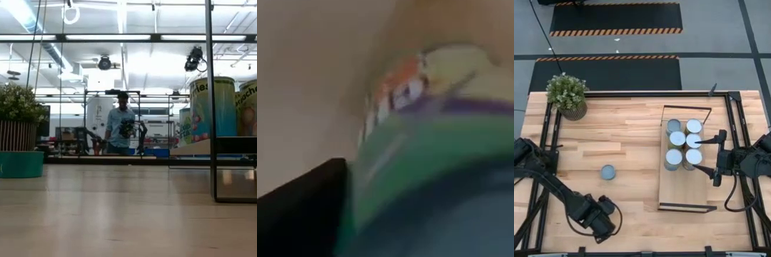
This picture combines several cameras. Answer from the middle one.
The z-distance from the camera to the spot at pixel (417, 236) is 7.6 cm.
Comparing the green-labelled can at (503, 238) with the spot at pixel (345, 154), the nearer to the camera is the green-labelled can at (503, 238).
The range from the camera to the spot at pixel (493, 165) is 7.1 cm.
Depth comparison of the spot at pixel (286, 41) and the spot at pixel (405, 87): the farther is the spot at pixel (286, 41).
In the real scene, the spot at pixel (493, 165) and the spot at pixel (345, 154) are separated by 9.2 cm, point to point.
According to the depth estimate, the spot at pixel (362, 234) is 7.5 cm from the camera.
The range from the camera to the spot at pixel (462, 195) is 7.3 cm.
